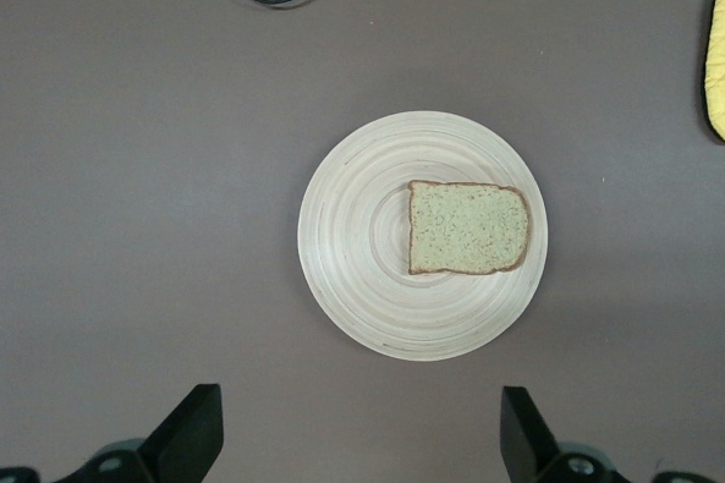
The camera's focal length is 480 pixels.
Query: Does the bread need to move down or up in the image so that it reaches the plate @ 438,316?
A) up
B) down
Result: B
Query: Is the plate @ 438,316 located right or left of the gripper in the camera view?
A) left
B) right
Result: B
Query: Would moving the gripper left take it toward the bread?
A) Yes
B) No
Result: B
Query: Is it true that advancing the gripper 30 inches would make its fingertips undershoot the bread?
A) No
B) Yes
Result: A
